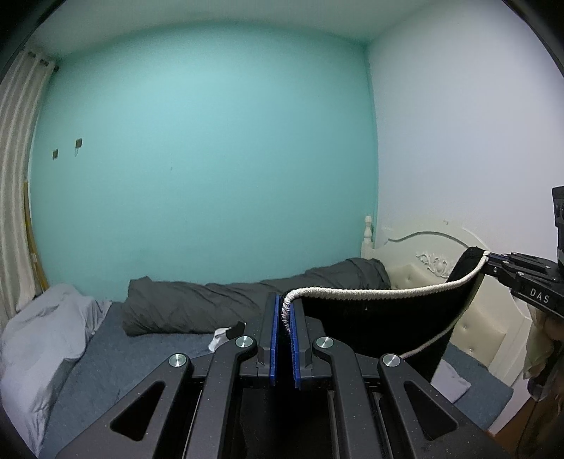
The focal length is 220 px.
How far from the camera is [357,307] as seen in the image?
0.114 metres

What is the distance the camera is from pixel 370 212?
1616mm

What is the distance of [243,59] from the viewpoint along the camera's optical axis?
1.113 meters

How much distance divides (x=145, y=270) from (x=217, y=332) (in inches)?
26.63

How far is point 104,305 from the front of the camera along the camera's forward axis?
1095mm

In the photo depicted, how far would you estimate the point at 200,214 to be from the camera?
4.225ft

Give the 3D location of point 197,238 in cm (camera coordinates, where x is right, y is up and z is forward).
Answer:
(-55.0, 1.8, 131.2)

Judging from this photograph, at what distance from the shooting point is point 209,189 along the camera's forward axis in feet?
4.165

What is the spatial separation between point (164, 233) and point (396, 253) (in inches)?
59.72

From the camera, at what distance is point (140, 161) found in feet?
3.596

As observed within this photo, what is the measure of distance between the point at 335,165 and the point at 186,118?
1073 mm

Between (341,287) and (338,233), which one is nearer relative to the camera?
(341,287)

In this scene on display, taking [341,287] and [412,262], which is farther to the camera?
[341,287]

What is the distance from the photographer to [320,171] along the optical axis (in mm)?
1440

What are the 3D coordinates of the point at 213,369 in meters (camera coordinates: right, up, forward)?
(-0.023, -0.043, 0.060)

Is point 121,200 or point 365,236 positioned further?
point 365,236

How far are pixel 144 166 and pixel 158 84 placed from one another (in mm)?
598
